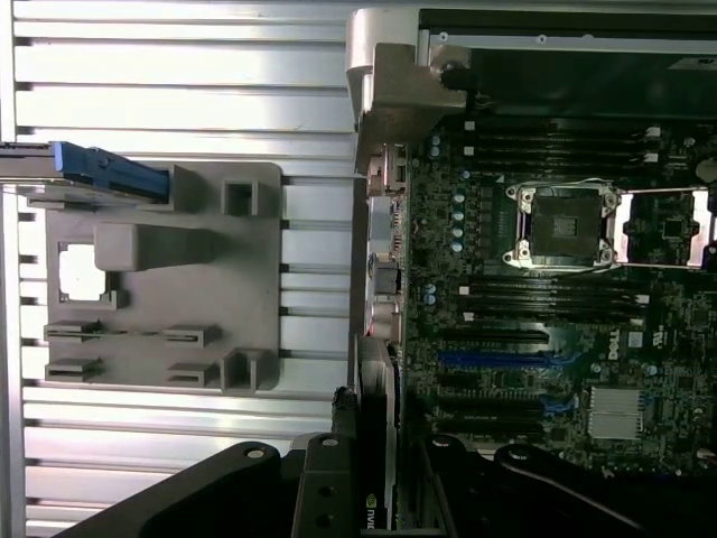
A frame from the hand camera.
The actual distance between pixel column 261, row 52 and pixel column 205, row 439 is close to 0.362 meters.
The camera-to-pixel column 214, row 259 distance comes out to 0.403 meters.
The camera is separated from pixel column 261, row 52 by 0.392 meters.
